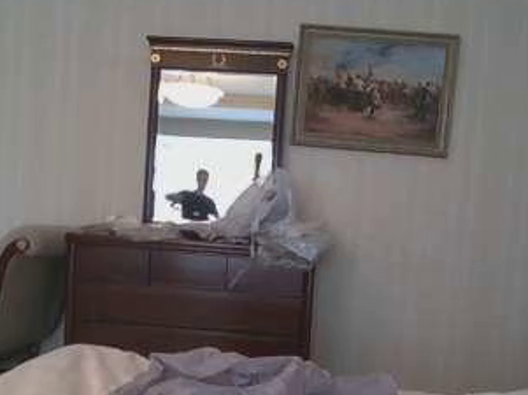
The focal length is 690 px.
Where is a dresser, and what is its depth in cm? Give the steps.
Position in the image: (139, 295)
Endpoints: (67, 289), (312, 307)
Apparent size = √((312 - 67)² + (307 - 289)²) = 246 px
Actual size ≈ 114.1 cm
Distance = focal length × actual size / apparent size = 690 × 114.1 / 246 = 320.0 cm
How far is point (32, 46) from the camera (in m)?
3.606
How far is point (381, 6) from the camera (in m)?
3.457
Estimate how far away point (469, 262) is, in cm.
353.4
